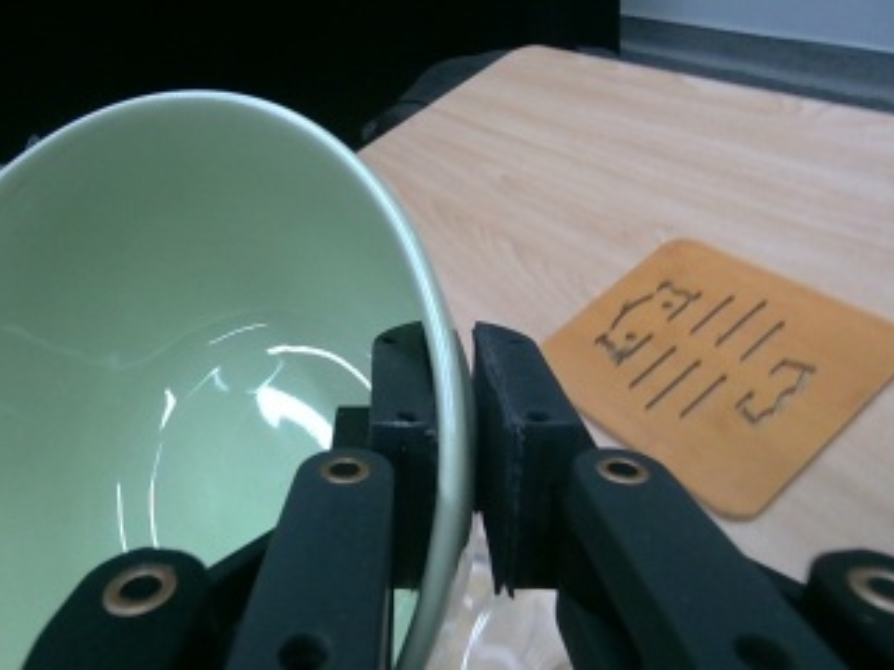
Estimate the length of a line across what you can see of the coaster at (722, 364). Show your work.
Physical span ~ 14.4 cm
Edge pixels: (637, 267), (824, 448)
Apparent span = sqrt((824 - 637)**2 + (448 - 267)**2) = 260 px
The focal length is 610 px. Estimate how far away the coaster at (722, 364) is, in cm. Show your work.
Distance = focal length * physical span / apparent span = 610 * 14.4 / 260 = 33.8 cm
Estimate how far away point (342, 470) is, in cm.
7.1
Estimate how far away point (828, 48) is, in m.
1.361
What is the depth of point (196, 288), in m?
0.177
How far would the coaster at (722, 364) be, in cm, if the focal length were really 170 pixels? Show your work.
Distance = focal length * physical span / apparent span = 170 * 14.4 / 260 = 9.4 cm
